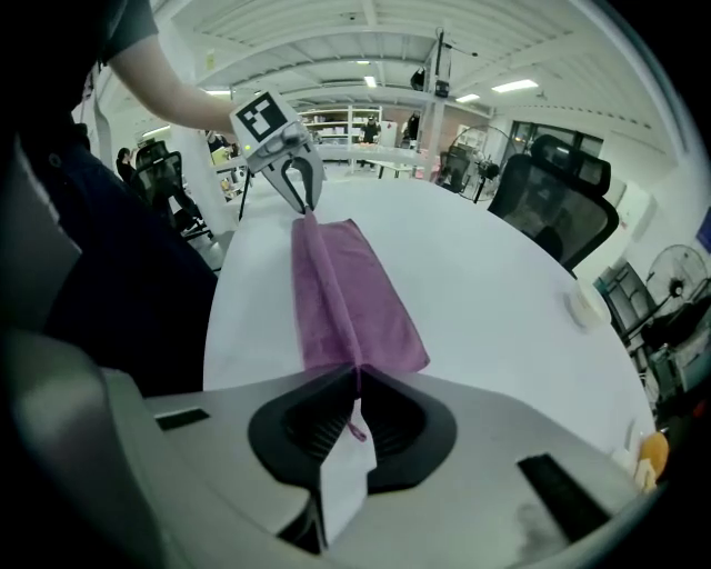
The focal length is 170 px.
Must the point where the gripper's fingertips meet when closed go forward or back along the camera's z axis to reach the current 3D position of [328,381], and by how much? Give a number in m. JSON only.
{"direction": "back", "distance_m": 0.029}

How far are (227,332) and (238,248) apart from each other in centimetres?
17.3

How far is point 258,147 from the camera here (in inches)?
6.81

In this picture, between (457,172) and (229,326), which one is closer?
(229,326)

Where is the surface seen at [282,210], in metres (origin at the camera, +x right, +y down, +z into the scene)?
(-0.176, -0.163, 0.367)

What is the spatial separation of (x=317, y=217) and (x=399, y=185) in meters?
0.339

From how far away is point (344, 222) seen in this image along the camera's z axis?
1.028 feet

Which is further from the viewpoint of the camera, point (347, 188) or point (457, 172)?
point (457, 172)

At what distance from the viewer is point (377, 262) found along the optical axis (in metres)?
0.237

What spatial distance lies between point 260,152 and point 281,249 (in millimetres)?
154

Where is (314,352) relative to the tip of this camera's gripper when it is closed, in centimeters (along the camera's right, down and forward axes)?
(-3.2, 1.8, 4.3)

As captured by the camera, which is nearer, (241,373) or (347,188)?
(241,373)

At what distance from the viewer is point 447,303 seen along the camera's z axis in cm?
19.1

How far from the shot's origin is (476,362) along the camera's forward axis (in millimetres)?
140

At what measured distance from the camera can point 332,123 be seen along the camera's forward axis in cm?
400.3

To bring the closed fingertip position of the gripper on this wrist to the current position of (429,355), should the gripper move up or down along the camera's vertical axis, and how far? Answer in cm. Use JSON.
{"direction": "down", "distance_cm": 2.3}

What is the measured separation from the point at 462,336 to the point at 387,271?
0.123 metres

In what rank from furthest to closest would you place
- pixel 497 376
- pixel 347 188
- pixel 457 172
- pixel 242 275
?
pixel 457 172 → pixel 347 188 → pixel 242 275 → pixel 497 376

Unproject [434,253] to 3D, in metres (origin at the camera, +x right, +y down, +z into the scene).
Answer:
(0.129, -0.040, 0.257)

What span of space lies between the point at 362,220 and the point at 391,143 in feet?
18.520

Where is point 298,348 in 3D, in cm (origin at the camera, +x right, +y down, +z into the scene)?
(-5.7, 6.9, 15.4)

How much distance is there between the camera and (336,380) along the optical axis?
8.1cm

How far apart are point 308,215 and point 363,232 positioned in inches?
4.10

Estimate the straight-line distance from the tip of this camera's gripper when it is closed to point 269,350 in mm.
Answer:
94

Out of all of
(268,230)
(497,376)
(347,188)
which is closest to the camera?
(497,376)

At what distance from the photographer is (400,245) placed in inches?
10.64

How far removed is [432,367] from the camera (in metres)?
0.141
